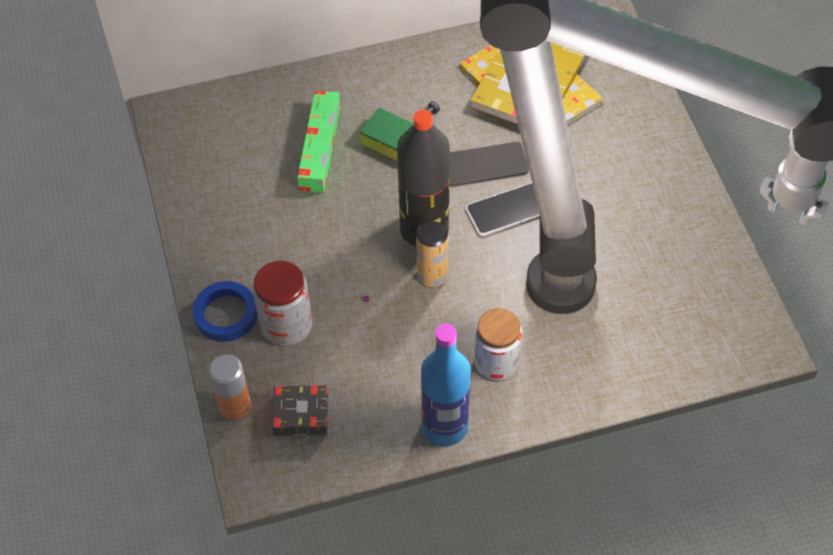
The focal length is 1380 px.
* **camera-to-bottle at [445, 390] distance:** 7 feet
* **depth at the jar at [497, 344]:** 7 feet
